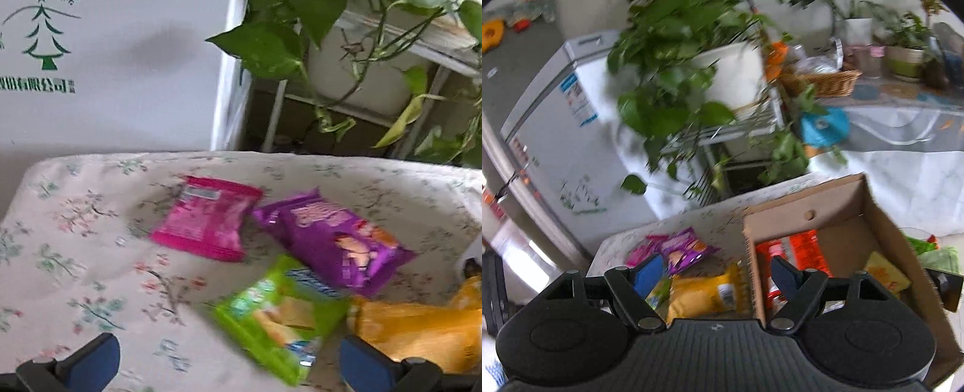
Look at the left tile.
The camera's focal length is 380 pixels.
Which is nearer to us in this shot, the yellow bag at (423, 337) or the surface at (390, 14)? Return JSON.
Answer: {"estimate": "yellow bag at (423, 337)"}
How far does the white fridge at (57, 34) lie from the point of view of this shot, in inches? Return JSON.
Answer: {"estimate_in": 12.6}
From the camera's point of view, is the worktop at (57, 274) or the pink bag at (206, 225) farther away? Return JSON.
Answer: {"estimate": "pink bag"}
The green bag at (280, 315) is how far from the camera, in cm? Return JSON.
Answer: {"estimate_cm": 23.7}
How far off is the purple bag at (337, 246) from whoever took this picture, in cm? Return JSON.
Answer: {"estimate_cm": 25.5}
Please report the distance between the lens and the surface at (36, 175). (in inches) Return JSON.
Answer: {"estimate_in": 13.1}
